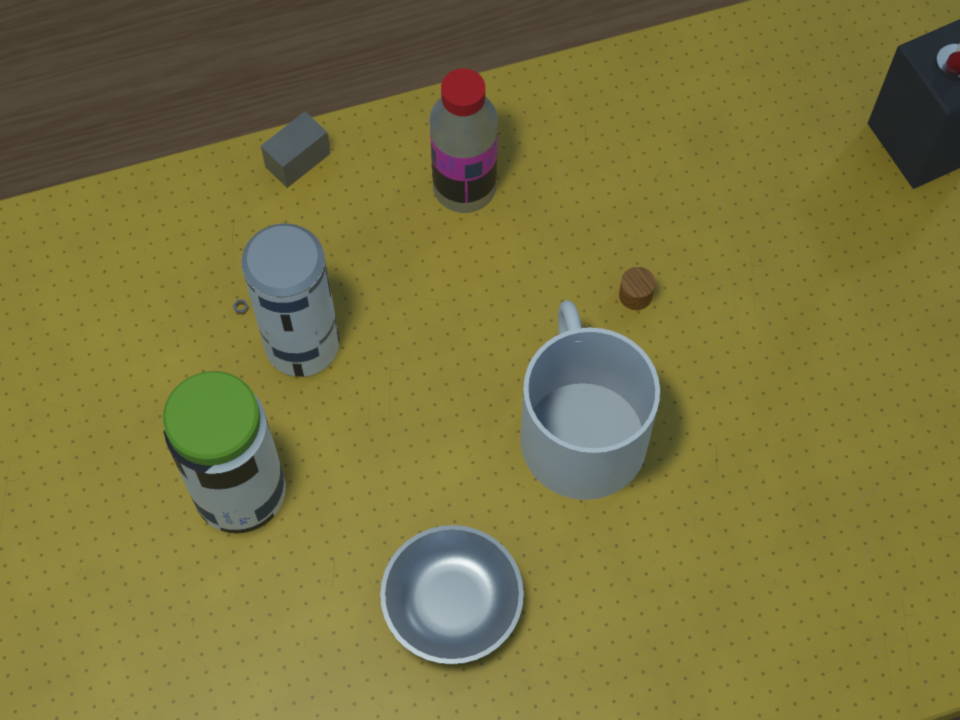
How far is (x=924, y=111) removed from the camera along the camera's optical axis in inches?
45.85

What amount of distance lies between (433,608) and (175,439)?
0.215 m

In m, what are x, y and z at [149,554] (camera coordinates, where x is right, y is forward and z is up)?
(-0.222, 1.113, -0.131)

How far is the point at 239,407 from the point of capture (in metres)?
1.005

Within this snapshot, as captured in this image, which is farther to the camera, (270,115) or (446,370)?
(270,115)

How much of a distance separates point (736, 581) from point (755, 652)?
0.049m

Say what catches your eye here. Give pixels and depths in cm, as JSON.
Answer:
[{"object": "bowl", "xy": [451, 594], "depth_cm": 109.7}, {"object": "mug", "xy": [587, 409], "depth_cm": 115.2}]

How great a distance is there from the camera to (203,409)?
1.004m

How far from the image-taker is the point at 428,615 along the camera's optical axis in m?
1.091

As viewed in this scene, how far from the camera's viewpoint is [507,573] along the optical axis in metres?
1.094

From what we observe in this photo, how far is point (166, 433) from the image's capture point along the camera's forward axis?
1.000 meters

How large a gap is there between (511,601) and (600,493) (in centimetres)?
9.8

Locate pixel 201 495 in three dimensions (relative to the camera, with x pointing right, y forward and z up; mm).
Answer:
(-177, 1054, -86)

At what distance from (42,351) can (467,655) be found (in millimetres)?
377

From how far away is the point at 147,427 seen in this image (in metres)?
1.151

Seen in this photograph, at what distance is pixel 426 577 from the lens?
1.102m

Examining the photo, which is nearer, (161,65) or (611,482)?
(611,482)
